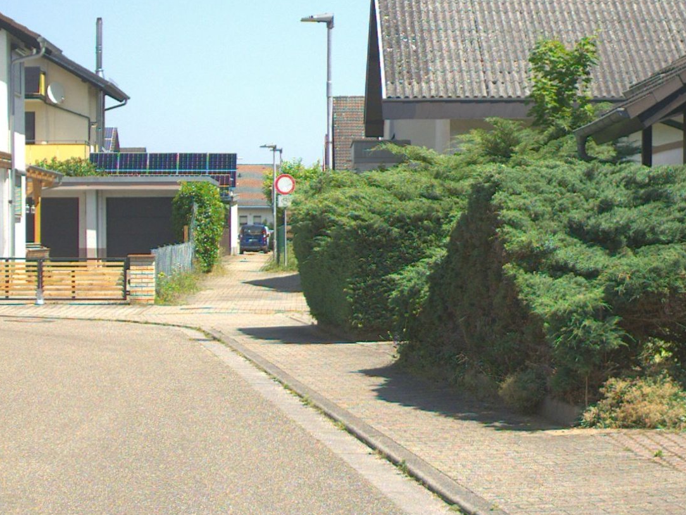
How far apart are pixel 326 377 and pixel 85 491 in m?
9.33

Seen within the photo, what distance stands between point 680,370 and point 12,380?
7.29 metres

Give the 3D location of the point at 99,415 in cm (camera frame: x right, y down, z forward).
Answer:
(-194, 125, 1726)

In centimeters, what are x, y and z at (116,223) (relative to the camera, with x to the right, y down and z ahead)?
(-668, -98, 6391)

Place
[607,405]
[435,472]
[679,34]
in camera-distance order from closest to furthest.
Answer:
[435,472] < [607,405] < [679,34]

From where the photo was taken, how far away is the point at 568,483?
42.6 feet

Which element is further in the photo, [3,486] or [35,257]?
[35,257]

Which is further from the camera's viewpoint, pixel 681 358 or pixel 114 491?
pixel 681 358

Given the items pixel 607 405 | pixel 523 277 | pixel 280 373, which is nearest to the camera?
pixel 607 405

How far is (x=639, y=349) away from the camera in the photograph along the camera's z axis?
1718 cm

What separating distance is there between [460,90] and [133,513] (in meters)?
33.2

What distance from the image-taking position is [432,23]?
154ft

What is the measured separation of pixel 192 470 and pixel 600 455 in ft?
8.85

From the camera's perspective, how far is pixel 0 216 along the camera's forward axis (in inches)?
1891

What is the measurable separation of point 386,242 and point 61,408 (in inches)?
368

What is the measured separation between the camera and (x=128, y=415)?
17.3 meters

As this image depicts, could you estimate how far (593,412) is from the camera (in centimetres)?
1569

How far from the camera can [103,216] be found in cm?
6425

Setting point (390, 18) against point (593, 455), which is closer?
point (593, 455)

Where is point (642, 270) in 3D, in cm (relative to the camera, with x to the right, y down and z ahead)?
(235, 11, 1701)

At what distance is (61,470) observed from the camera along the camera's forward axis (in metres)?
13.4

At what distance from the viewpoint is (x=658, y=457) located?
14.1 meters

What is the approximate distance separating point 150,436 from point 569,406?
10.5ft
